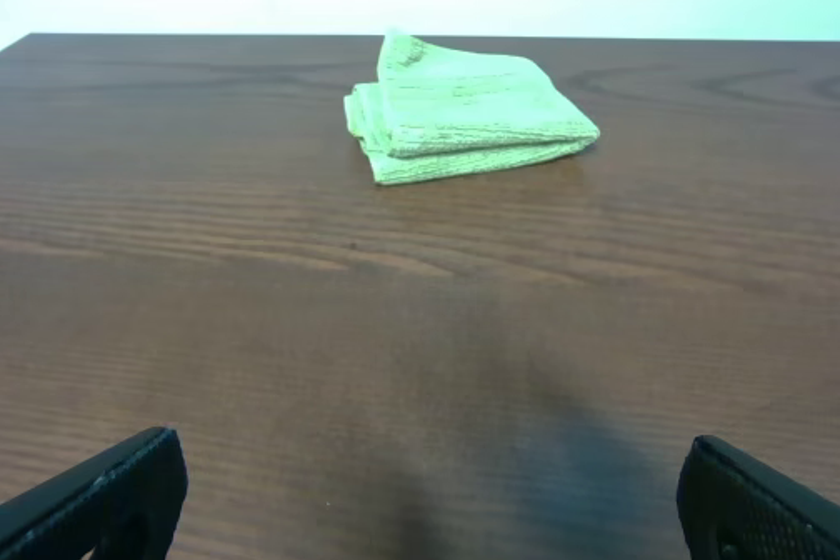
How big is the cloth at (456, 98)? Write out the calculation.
Real span ~ 15.3 cm
Edges: (347, 115), (552, 85)
Span in the image = sqrt((552 - 347)**2 + (115 - 85)**2) = 207 px
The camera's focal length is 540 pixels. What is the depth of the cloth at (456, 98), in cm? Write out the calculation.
Distance from the camera = focal length * real span / span in the image = 540 * 15.3 / 207 = 39.9 cm
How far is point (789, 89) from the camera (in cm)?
45.8
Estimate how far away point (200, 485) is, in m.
0.228
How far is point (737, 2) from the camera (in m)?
0.524
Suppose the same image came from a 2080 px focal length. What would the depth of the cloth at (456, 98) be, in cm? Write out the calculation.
Distance from the camera = focal length * real span / span in the image = 2080 * 15.3 / 207 = 153.7 cm
